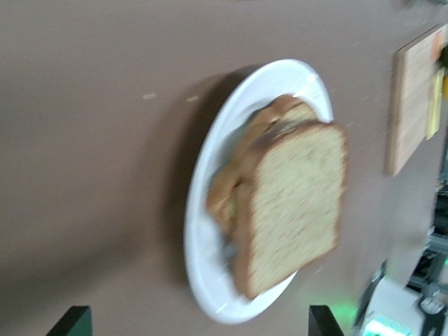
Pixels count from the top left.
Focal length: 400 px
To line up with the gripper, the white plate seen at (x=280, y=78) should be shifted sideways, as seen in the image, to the left.
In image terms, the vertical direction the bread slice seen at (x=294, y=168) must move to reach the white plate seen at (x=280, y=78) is up.
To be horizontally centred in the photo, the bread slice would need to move left.
